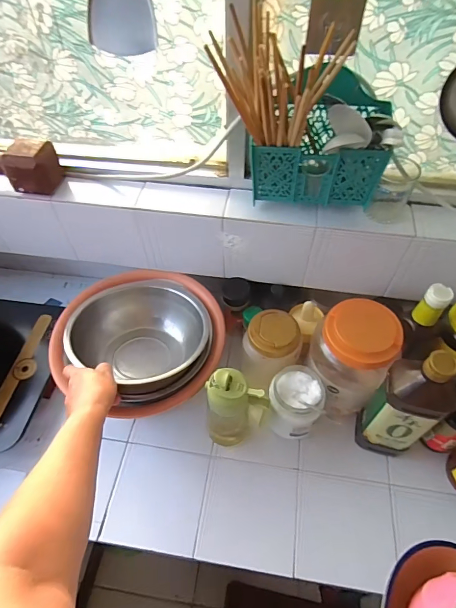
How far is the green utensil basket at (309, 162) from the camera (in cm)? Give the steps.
Edges: (249, 149), (392, 149)
Actual size ≈ 20.5 cm
Size in the image = 392 - 249 = 143 px
Focal length ≈ 380 px
Distance = focal length * actual size / size in the image = 380 * 20.5 / 143 = 54.5 cm
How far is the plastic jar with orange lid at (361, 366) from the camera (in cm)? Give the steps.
Edges: (393, 312), (325, 415)
Actual size ≈ 21.2 cm
Size in the image = sqrt((393 - 325)^2 + (415 - 312)^2) = 123 px
Distance = focal length * actual size / size in the image = 380 * 21.2 / 123 = 65.5 cm
